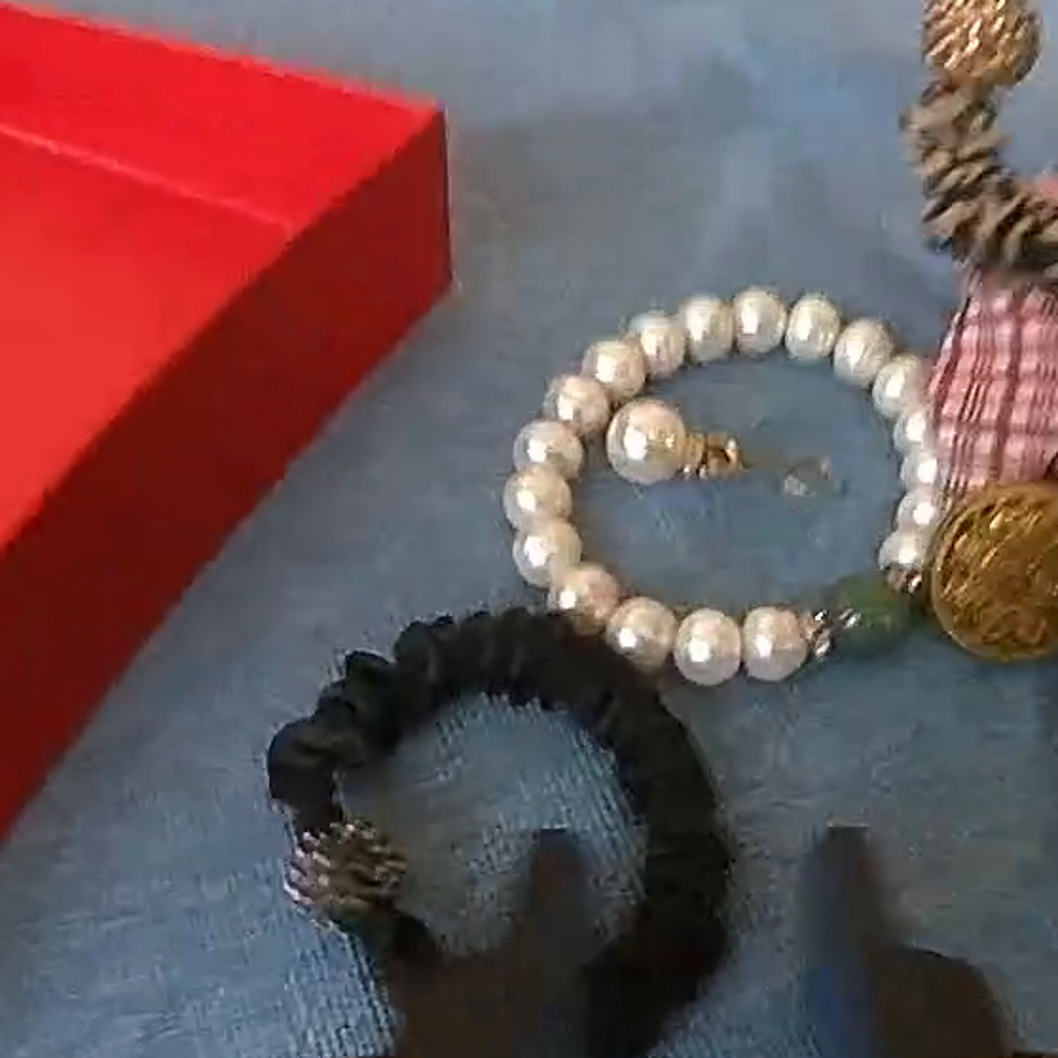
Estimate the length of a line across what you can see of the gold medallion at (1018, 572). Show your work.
Physical size ≈ 2.4 cm
Endpoints: (1018, 484), (1018, 660)
Size in the image = 660 - 484 = 176 px
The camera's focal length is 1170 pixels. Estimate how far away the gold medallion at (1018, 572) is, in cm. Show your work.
Depth = focal length · physical size / size in the image = 1170 · 2.4 / 176 = 16.0 cm
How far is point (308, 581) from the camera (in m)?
0.15
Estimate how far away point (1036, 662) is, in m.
0.15
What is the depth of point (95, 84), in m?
0.19
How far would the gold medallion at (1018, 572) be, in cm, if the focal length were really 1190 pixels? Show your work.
Depth = focal length · physical size / size in the image = 1190 · 2.4 / 176 = 16.2 cm
